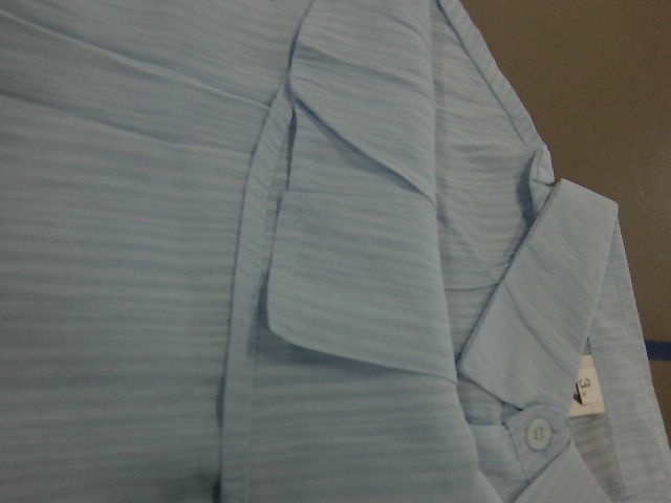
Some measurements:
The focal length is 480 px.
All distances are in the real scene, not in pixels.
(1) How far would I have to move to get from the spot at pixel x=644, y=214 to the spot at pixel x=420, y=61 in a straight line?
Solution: 0.159 m
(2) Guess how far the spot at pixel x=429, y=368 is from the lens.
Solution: 0.178 m
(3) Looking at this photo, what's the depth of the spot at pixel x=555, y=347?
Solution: 0.211 m
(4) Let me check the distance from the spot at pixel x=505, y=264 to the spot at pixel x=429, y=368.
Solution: 0.066 m
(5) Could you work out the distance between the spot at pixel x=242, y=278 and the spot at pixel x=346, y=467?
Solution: 0.070 m
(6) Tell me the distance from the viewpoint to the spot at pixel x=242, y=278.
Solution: 0.159 m
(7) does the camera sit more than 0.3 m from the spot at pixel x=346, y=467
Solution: No
